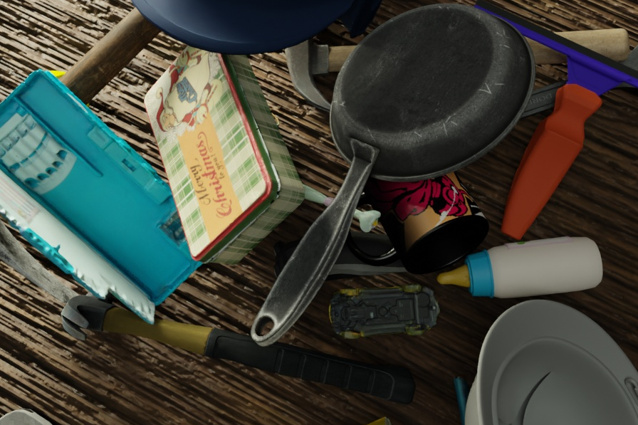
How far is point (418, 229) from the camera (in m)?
0.55
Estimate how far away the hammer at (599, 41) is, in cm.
64.8
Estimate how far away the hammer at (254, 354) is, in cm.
60.8
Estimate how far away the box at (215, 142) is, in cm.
59.7
